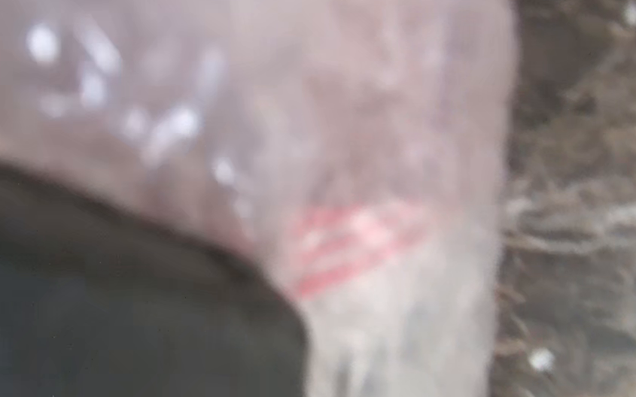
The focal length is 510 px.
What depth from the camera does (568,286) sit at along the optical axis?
0.320 feet

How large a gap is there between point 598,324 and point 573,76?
42mm

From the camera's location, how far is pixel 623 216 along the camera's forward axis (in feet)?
0.314

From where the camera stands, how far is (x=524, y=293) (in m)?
0.098

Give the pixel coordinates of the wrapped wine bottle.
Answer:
[360,243]

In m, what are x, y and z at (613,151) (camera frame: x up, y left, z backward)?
(0.007, -0.049, -0.094)

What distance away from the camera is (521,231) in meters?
0.096

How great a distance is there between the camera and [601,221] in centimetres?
9.6

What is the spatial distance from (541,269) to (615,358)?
0.022 metres

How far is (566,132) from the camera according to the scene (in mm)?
94

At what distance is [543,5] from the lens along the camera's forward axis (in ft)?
0.299

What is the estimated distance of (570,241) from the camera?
0.096 m

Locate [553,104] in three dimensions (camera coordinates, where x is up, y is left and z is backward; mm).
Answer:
(14, -38, -93)
